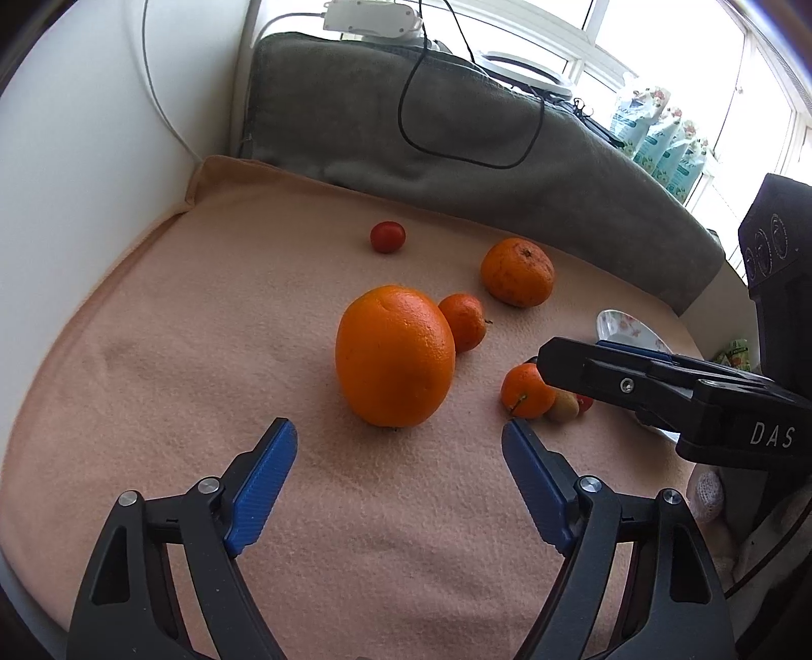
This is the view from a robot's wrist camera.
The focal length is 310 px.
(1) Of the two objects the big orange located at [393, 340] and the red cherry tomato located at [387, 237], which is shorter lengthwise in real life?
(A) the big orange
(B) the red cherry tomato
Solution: B
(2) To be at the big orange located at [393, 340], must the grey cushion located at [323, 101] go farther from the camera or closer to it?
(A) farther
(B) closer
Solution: B
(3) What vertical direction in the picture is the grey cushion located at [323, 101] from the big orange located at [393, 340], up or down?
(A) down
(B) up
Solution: B
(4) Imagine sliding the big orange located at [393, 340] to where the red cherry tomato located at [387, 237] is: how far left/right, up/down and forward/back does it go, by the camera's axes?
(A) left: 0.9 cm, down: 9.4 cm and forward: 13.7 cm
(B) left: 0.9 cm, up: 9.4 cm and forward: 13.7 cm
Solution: B
